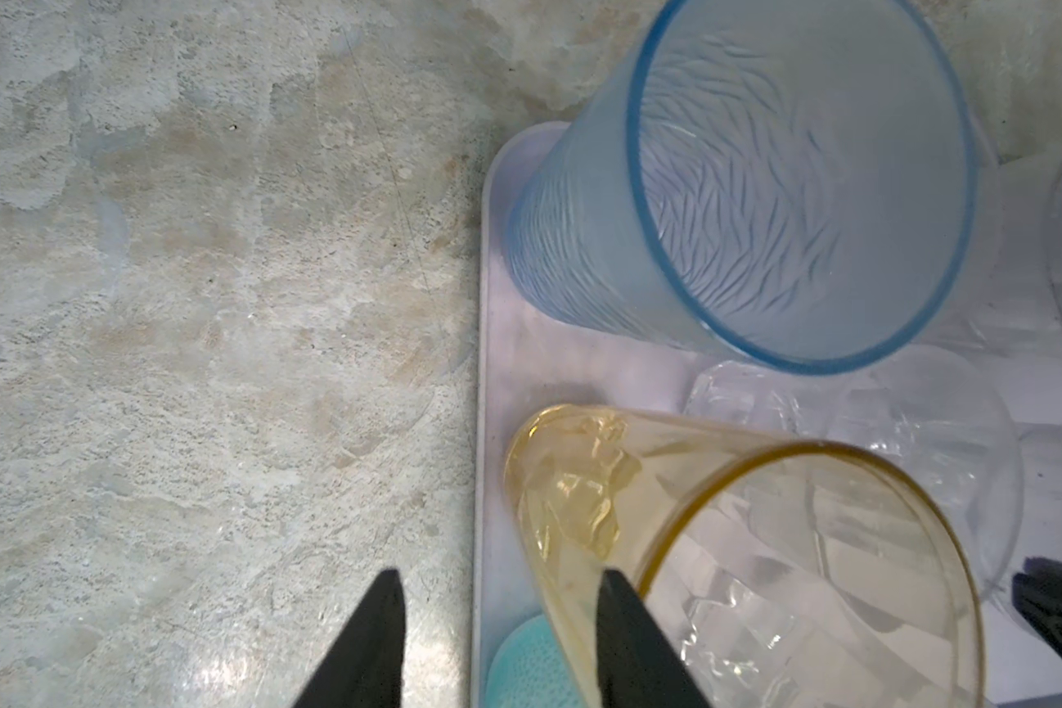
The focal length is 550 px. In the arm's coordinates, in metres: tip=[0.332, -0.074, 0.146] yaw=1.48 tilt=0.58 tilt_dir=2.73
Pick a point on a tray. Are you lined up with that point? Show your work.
Tray: at (546, 360)
Spot straight below the gripper: (427, 440)
Offset right in the picture ≈ 0.053 m
Offset up in the picture ≈ 0.030 m
Picture right, in the arm's axes = (cos(yaw), sin(yaw)) = (cos(1.48), sin(1.48)) = (0.091, 0.996)
Picture up, in the arm's axes = (-sin(yaw), cos(yaw)) = (-0.996, 0.091)
Move = offset right × picture right + offset up × picture up = 0.053 × (0.091, 0.996) + 0.030 × (-0.996, 0.091) = (-0.025, 0.056) m
New position = tip + move = (0.332, -0.074) + (-0.025, 0.056) = (0.307, -0.018) m
Length of the move = √((-0.025)² + 0.056²) = 0.061 m
Lined up (within 0.02 m)? 0.061 ≥ 0.02, so no
